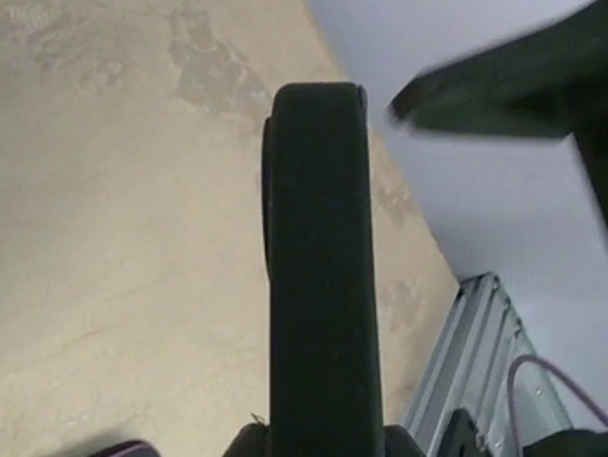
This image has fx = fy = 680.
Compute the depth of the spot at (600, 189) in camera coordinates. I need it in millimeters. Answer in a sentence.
From the lens, the spot at (600, 189) is about 182 mm away.

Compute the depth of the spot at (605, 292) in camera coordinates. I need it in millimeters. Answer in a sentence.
From the lens, the spot at (605, 292) is about 729 mm away.

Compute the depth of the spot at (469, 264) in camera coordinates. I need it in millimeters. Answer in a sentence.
From the lens, the spot at (469, 264) is about 775 mm away.

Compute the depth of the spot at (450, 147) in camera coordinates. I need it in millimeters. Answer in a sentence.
From the lens, the spot at (450, 147) is about 704 mm away.

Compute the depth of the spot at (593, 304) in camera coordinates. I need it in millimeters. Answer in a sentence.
From the lens, the spot at (593, 304) is about 743 mm away.

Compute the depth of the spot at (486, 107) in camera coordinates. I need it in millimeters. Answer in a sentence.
From the lens, the spot at (486, 107) is about 144 mm away.

